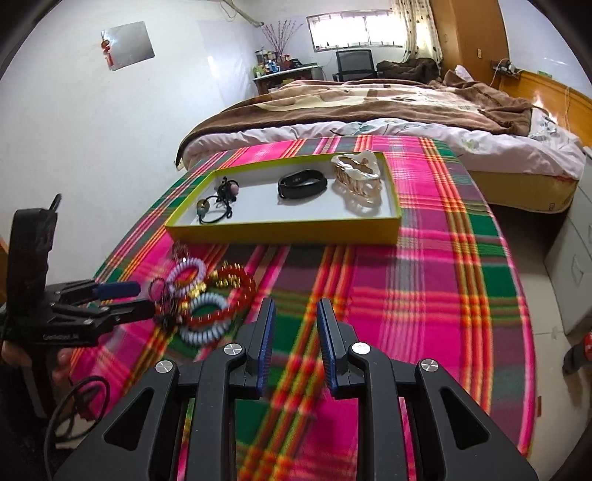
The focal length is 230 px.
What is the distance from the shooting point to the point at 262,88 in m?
2.28

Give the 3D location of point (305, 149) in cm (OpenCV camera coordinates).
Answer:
(2.2, -19.5, 42.2)

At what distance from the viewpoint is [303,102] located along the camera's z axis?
95.5cm

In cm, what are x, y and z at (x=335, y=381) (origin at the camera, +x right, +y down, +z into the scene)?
(1.4, 4.6, 6.8)

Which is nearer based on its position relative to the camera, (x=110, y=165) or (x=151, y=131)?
(x=110, y=165)

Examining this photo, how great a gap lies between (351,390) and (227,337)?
0.442 ft

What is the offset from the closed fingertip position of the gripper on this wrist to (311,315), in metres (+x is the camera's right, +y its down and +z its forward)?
(0.012, 0.017, 0.046)

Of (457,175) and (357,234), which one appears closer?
(357,234)

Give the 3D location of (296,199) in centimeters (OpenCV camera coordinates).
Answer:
(0.3, -6.3, 29.0)

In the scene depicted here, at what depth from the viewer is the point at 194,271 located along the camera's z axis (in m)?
0.24

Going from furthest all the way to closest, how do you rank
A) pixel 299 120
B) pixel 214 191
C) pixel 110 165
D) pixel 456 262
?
pixel 110 165
pixel 299 120
pixel 214 191
pixel 456 262

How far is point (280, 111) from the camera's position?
909 millimetres

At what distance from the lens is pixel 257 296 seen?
20.0 cm

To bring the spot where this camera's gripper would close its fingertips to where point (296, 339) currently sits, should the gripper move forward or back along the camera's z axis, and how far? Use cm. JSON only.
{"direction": "forward", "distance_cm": 3.4}

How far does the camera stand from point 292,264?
21.8 centimetres

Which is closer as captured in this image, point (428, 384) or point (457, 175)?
point (428, 384)

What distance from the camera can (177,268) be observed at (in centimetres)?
24.2

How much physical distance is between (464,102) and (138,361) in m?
1.75

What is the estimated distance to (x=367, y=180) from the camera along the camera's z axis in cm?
23.0

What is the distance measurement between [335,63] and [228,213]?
9.444 feet

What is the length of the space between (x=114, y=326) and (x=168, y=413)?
9.56 inches

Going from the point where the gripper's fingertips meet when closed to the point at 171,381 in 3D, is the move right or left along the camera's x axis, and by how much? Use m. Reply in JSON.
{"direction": "left", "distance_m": 0.042}

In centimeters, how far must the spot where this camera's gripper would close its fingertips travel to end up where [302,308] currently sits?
5.4

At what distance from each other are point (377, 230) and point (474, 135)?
703 millimetres

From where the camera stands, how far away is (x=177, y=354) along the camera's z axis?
169mm

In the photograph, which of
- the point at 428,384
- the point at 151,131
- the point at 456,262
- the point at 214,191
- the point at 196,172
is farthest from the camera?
the point at 151,131

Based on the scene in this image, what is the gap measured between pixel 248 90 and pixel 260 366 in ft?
9.16
